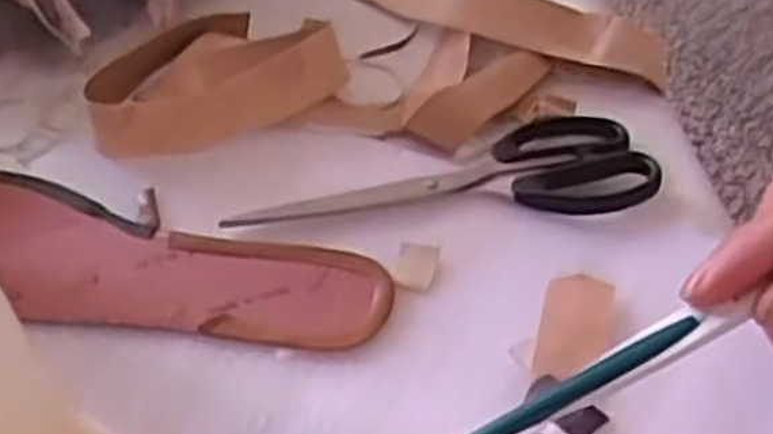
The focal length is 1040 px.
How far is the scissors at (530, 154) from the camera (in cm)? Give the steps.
Opposite edges: (236, 215), (650, 198)
True size parallel to the image plane ≈ 19.4 cm
Size in the image = √((650 - 236)² + (215 - 198)²) = 414 px
Depth = focal length · true size / size in the image = 1040 · 19.4 / 414 = 48.7 cm
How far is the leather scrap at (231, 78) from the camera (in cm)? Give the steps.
Opposite edges: (89, 122), (337, 37)
True size parallel to the image plane ≈ 13.3 cm
Size in the image = √((337 - 89)² + (122 - 37)²) = 262 px
Depth = focal length · true size / size in the image = 1040 · 13.3 / 262 = 52.8 cm
